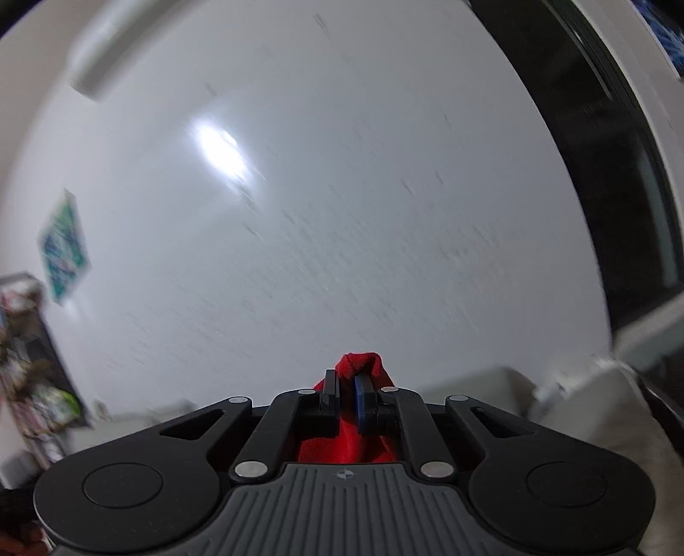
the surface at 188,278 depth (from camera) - 95.8 cm.
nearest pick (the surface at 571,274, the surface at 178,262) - The surface at 571,274.
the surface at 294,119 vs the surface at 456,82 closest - The surface at 456,82.
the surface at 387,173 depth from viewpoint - 75.0 cm.
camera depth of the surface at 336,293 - 84.9 cm.
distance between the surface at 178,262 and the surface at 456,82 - 100.0 cm.
